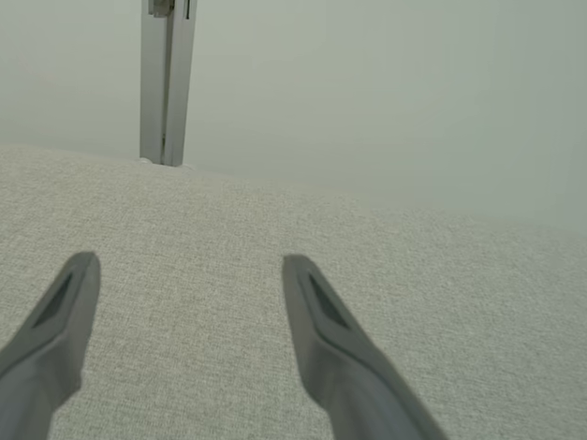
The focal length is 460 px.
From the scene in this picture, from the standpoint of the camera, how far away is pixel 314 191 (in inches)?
18.39

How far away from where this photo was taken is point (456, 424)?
251 mm

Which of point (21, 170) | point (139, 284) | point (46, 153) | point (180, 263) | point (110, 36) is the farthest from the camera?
point (110, 36)

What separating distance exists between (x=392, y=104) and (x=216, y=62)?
26.5 centimetres

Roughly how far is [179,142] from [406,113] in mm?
346

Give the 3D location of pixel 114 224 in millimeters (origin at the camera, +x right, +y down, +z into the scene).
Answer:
(-131, 3, 325)

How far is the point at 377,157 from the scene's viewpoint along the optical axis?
0.773m

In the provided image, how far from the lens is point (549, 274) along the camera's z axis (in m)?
0.410

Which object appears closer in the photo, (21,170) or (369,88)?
(21,170)

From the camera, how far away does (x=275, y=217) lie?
39.2 cm

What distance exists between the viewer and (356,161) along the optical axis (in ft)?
2.542

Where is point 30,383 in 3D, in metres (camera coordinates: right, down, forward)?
(-0.041, 0.026, 0.065)

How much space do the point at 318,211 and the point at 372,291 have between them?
0.113 metres

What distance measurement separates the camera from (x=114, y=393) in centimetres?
20.8

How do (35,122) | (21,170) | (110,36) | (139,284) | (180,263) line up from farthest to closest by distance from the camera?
(35,122) > (110,36) > (21,170) > (180,263) > (139,284)

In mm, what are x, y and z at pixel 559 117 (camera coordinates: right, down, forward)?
(366, -145, 757)

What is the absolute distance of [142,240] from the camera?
1.034 feet

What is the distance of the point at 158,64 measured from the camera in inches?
26.88

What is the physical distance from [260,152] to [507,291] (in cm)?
46.7

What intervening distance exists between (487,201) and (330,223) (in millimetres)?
492

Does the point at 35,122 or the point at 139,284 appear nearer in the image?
the point at 139,284

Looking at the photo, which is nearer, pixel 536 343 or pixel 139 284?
pixel 139 284

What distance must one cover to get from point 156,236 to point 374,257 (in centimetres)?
16.2
